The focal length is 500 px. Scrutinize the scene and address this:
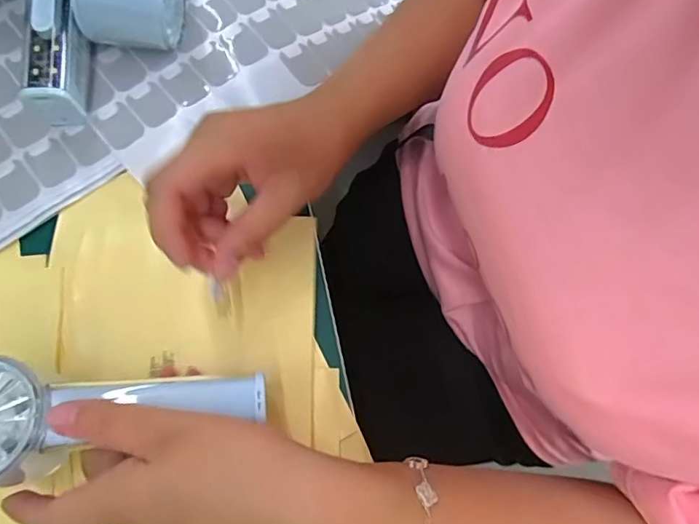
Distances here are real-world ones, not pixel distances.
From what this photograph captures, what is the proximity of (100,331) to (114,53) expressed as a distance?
196 millimetres

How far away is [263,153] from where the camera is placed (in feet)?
0.821

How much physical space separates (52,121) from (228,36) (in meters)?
0.133

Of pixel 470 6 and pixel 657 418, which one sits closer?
pixel 657 418

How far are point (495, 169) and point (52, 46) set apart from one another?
0.283 metres

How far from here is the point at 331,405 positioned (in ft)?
0.988

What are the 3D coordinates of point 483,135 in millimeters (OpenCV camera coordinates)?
(63, -60, 238)

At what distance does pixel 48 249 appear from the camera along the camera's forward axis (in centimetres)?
31.7

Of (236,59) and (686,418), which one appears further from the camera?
(236,59)

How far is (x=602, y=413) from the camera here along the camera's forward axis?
0.217 m

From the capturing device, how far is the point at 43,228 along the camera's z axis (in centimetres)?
32.0

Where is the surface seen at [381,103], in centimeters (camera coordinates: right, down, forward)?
(1.8, -9.3, 29.6)

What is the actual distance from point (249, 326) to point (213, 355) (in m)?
0.026

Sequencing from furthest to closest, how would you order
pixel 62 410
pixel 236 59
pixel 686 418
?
pixel 236 59 → pixel 62 410 → pixel 686 418

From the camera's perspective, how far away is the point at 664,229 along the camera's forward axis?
19.5cm

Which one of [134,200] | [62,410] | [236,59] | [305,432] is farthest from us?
[236,59]

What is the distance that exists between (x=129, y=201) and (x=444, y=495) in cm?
25.4

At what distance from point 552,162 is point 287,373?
18.3 cm

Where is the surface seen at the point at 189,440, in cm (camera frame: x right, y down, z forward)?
(-6.6, 7.4, 20.9)

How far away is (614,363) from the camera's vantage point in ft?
0.690

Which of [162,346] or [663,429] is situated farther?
[162,346]

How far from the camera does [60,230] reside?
0.320 metres

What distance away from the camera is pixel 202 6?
0.367 metres
